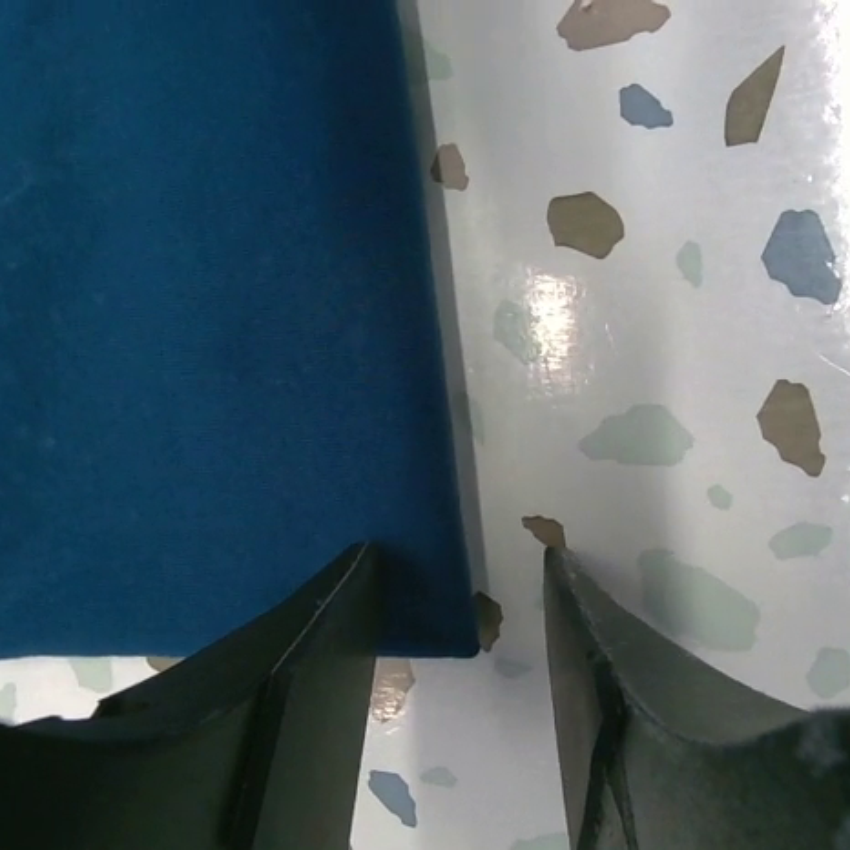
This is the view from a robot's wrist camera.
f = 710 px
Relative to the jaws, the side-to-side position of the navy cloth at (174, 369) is 6.4 centimetres to the left.
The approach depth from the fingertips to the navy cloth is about 3.8 centimetres.
